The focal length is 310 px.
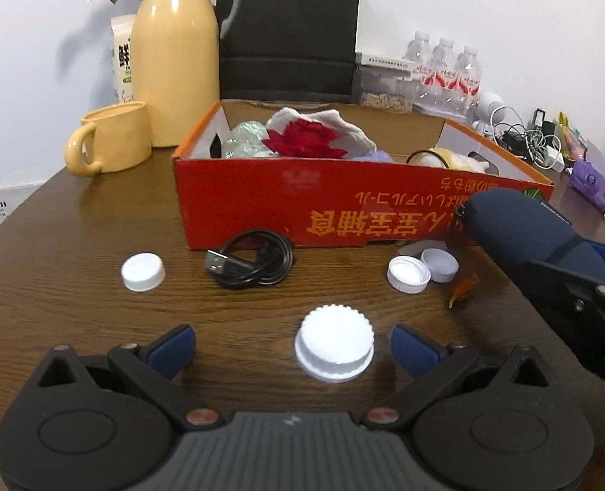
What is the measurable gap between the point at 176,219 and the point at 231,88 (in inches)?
14.55

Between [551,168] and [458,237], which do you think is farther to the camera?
[551,168]

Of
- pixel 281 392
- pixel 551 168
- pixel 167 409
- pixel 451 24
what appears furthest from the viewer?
pixel 551 168

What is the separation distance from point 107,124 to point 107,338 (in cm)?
28.5

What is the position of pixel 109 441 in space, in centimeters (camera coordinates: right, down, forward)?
(-3.7, 3.8, 4.2)

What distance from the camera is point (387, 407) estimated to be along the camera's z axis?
63mm

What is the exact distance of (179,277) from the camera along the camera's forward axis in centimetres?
19.6

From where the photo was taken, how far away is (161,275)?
0.620ft

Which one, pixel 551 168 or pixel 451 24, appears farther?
pixel 551 168

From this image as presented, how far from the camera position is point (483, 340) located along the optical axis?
16.6 cm

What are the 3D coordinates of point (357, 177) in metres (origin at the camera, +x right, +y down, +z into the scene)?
(0.035, -0.044, 0.194)

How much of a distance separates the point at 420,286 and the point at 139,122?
1.228 feet

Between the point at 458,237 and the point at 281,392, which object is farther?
the point at 458,237

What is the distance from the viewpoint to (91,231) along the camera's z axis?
233 millimetres

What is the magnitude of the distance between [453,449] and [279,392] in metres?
0.10

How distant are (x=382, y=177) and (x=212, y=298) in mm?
134

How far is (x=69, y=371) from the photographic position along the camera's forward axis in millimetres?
67

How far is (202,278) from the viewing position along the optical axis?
197 mm

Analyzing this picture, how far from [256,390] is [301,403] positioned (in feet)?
0.07

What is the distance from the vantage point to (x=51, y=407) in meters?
0.05

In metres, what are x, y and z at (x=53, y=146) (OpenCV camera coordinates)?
(-0.697, -0.284, 0.624)

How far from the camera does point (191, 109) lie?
0.40 m

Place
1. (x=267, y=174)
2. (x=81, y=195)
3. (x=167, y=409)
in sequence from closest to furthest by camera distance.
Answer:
1. (x=167, y=409)
2. (x=267, y=174)
3. (x=81, y=195)
